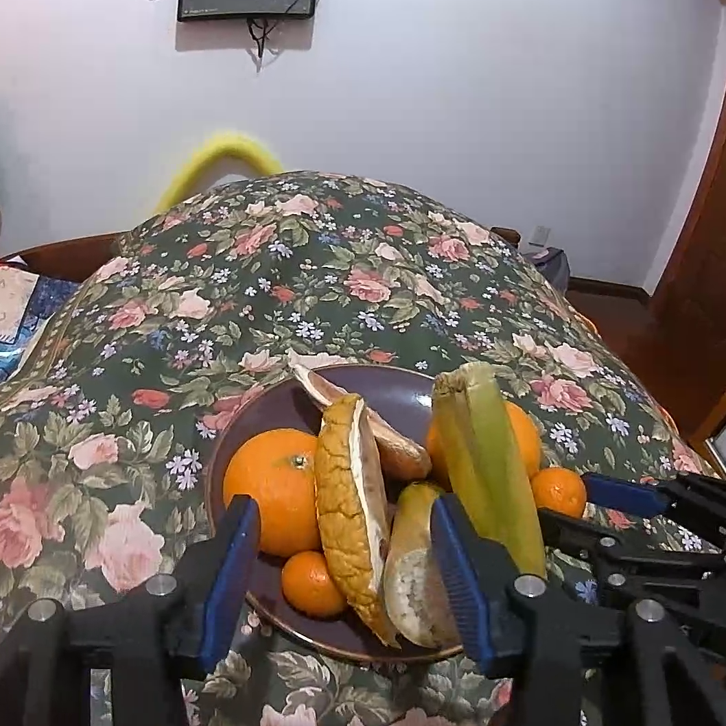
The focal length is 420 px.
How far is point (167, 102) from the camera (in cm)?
98.2
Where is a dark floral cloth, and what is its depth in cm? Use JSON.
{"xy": [62, 483], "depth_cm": 19.2}
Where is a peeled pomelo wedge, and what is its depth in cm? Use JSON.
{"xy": [352, 505], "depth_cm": 15.9}
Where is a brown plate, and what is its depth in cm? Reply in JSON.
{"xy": [398, 393], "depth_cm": 28.3}
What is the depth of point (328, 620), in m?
0.176
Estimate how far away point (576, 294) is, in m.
1.819
